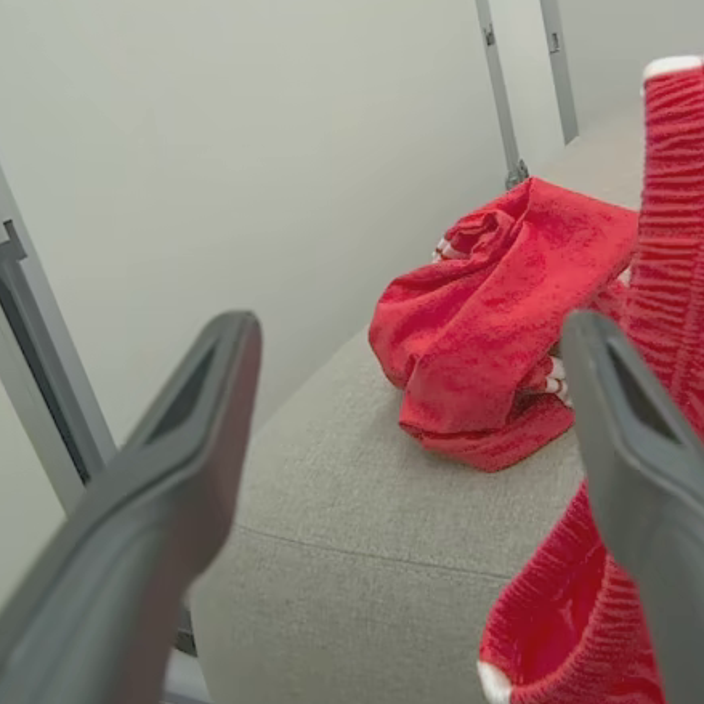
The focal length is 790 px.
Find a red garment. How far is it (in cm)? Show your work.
Pixel: (531, 260)
Edges: (439, 451), (547, 183)
Span in the image = sqrt((547 - 439)**2 + (451 - 183)**2) = 289 px
Actual span ~ 16.2 cm
Depth = focal length * actual span / span in the image = 790 * 16.2 / 289 = 44.3 cm
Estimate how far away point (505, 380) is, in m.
0.399
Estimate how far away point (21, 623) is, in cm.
6.3
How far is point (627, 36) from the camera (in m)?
1.239
